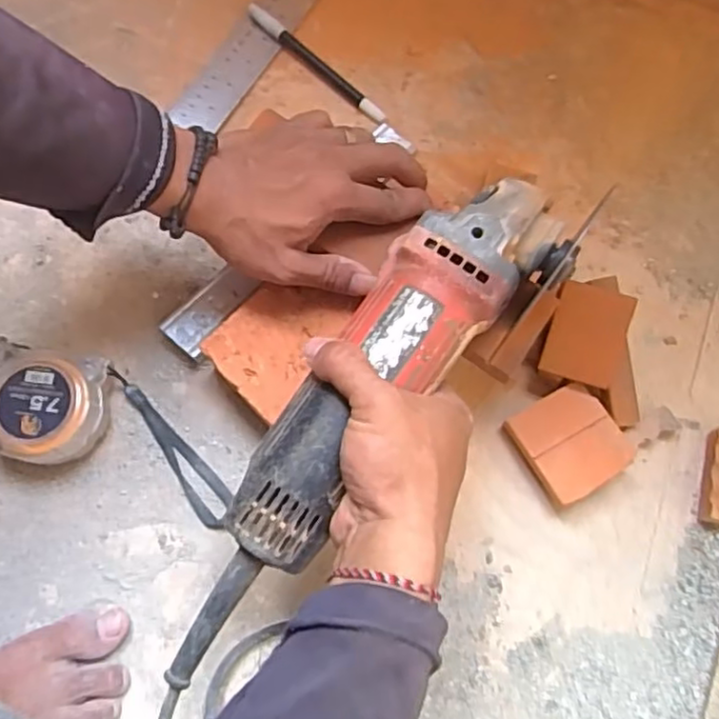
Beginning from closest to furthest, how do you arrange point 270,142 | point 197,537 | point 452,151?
1. point 270,142
2. point 197,537
3. point 452,151

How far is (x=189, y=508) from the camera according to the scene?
443 mm

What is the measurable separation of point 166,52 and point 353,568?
441 millimetres

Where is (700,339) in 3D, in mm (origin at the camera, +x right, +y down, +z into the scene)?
(247, -15, 482)

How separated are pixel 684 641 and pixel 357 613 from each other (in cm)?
26.7

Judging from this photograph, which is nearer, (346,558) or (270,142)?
(346,558)

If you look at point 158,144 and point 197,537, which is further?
point 197,537

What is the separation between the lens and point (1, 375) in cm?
42.2

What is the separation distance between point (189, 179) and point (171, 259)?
0.14 m

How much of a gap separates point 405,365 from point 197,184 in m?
0.15

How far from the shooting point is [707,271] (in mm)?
495

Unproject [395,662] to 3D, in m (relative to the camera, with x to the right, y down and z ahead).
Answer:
(0.014, 0.120, 0.263)

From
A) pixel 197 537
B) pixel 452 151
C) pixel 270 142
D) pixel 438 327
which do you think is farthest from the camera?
pixel 452 151

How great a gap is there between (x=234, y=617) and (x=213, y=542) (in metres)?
0.05

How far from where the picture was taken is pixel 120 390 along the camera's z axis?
46.2 cm

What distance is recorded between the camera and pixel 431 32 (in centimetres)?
54.7

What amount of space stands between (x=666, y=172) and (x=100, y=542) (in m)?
0.49

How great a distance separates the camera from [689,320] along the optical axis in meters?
0.49

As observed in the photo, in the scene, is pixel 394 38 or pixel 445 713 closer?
pixel 445 713

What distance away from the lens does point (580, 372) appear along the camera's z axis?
439 mm

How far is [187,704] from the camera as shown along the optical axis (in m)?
0.41

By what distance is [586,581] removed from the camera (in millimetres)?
435

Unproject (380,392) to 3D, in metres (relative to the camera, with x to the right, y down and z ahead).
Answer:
(0.010, 0.015, 0.308)
